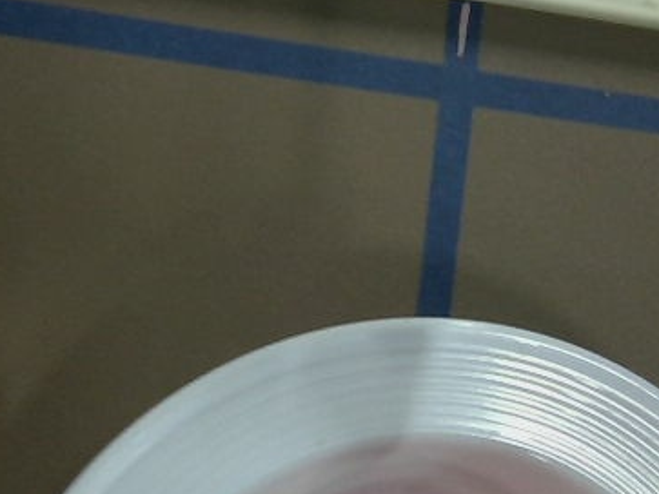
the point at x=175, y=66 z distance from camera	23.1 centimeters
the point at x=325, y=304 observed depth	23.4 centimeters
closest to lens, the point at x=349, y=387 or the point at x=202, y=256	The point at x=349, y=387
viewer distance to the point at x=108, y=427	22.5 centimeters
